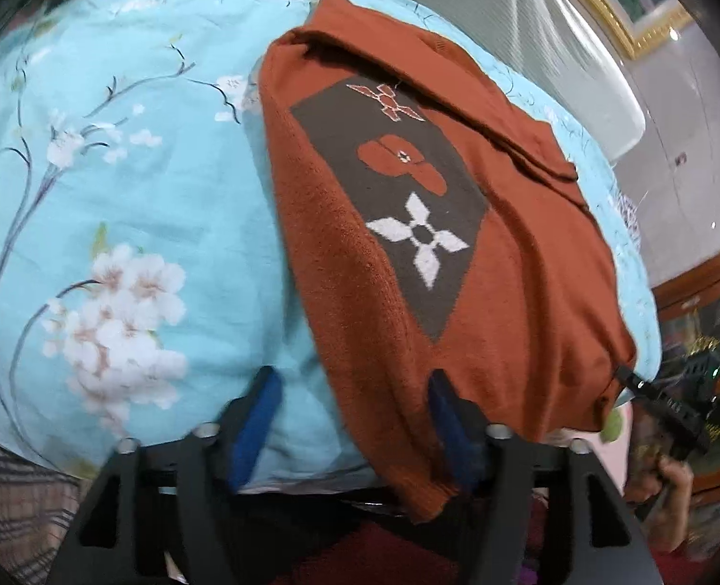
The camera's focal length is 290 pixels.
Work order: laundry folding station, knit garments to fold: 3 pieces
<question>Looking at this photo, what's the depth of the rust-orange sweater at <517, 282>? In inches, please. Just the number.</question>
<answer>8.5</answer>
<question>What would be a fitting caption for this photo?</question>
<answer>Knitwear laid out on a blossom-print cloth</answer>
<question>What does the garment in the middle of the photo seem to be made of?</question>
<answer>It seems to be made of a soft knitted fabric, such as wool or a wool-like yarn.</answer>
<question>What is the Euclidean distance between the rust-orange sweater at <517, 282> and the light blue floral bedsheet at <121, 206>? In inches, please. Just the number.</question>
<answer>10.9</answer>
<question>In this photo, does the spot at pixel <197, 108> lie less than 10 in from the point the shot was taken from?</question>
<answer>Yes</answer>
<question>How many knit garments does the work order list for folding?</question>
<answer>3 pieces</answer>
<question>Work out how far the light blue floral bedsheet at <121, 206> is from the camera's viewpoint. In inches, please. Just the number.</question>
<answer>4.5</answer>
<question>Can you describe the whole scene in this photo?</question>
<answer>A rust-orange knit garment with a dark panel of flower-like motifs lies on light blue fabric printed with white blossoms. Dark gripper jaws with blue inner pads reach in from the bottom edge, and at the lower right a hand is visible near another dark device. A pale wall and part of a gold-coloured frame show at the upper right.</answer>
